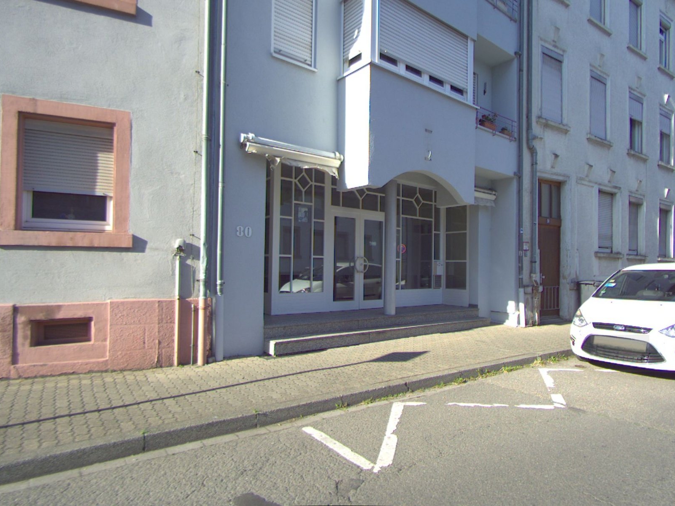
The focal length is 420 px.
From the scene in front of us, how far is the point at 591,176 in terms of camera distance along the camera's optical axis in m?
12.0

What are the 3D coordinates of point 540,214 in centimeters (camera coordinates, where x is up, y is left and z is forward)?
(96, -531, 1078)

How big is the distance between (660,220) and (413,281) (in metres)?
10.6

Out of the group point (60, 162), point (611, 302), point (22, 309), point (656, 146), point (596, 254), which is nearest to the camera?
point (22, 309)

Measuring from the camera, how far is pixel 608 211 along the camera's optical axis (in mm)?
12841

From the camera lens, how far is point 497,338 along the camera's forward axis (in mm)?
7779

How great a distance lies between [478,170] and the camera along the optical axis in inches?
372

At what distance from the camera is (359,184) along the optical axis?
6.86 m

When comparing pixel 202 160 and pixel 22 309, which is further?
pixel 202 160

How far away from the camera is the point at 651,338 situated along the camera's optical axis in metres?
5.52

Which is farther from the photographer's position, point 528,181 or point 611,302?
point 528,181

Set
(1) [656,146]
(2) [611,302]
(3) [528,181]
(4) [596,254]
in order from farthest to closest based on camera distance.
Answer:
(1) [656,146] > (4) [596,254] > (3) [528,181] > (2) [611,302]

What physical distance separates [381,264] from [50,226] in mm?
6250

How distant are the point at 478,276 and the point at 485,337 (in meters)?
2.39

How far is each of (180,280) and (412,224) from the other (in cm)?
737

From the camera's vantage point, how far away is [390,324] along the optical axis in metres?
7.97

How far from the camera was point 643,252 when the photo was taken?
1395 centimetres

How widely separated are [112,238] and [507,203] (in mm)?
8344

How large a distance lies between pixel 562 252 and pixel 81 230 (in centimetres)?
1097

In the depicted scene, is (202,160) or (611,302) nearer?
(202,160)

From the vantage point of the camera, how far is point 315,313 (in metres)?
8.16

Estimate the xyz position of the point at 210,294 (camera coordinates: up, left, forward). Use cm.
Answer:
(-57, 180, 591)

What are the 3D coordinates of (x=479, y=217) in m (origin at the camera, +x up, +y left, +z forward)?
(0.83, -3.49, 10.13)
